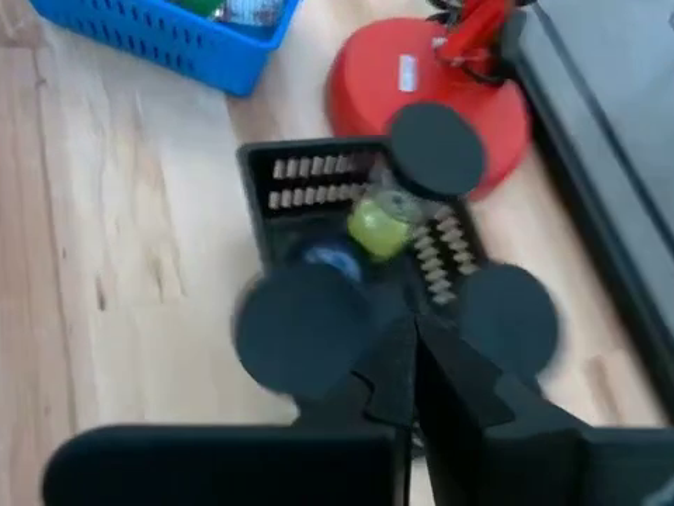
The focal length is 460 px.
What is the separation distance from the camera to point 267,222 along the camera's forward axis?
257 mm

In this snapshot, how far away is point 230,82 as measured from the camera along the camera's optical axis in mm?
275

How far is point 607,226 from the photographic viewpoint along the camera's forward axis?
0.314 meters

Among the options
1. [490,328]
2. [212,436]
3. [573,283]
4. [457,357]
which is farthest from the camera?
[573,283]

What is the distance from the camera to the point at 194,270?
243 millimetres

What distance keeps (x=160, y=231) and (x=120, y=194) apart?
29 mm

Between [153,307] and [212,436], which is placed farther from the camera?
[153,307]

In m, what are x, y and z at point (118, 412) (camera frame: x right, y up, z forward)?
(-0.097, -0.071, 0.209)

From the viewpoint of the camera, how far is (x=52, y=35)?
0.911 feet

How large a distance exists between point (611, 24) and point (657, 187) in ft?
3.259

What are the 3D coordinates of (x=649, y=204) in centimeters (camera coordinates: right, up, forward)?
(125.4, 19.5, 173.3)

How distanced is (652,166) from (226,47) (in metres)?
2.133

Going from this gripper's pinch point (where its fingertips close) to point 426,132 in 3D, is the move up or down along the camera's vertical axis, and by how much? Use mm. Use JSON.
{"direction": "up", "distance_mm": 69}

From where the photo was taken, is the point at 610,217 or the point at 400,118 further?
the point at 610,217

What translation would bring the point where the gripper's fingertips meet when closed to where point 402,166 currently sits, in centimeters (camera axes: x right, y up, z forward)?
(0.7, 5.3, 6.9)

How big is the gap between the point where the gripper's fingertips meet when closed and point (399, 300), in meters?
0.157

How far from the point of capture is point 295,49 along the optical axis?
323 millimetres

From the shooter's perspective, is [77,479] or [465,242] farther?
[465,242]

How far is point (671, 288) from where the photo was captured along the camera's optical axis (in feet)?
5.174

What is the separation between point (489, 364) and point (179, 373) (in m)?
0.181

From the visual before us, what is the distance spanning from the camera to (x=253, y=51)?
9.54 inches

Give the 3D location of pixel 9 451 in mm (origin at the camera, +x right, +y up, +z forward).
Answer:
(-133, -81, 194)

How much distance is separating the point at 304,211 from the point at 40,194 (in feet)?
0.434

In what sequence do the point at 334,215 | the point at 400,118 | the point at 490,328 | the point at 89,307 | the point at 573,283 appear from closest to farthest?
the point at 490,328
the point at 400,118
the point at 89,307
the point at 334,215
the point at 573,283

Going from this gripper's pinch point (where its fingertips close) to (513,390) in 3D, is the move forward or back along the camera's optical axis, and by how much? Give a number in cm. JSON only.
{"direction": "back", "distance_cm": 4.2}

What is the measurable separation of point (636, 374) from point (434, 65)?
0.252 metres

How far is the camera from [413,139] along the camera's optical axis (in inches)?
7.18
